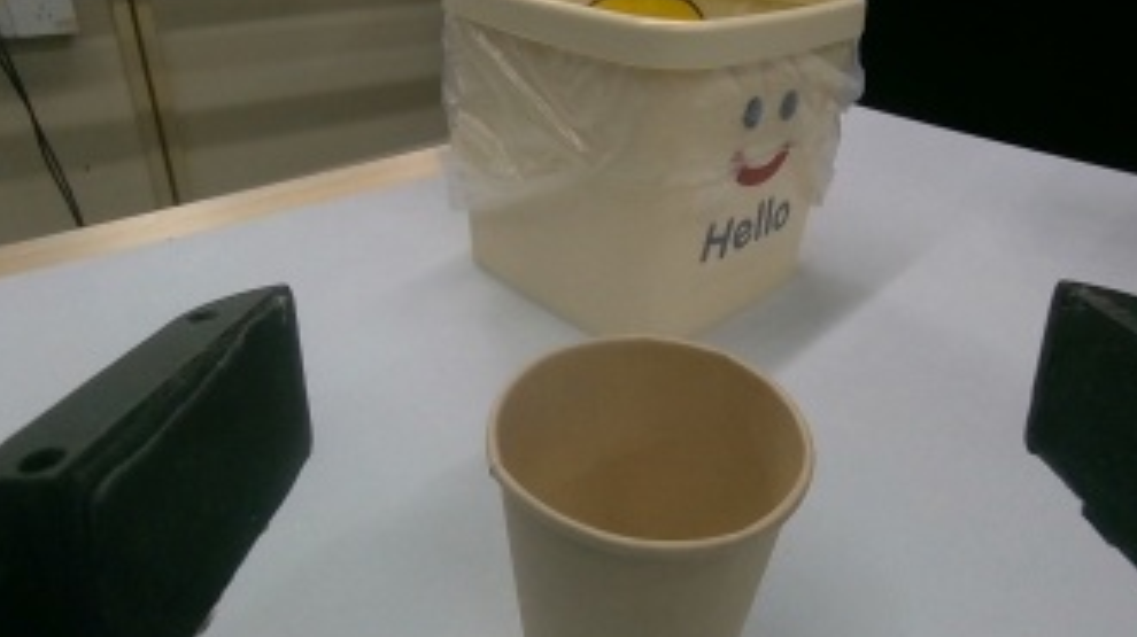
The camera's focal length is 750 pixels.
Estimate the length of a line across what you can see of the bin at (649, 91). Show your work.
Real span ≈ 18.6 cm
Edge pixels: (451, 141), (837, 152)
Span in the image = sqrt((837 - 451)^2 + (152 - 141)^2) = 386 px
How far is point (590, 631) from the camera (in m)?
0.156
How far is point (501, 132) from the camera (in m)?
0.330
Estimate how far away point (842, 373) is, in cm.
32.8
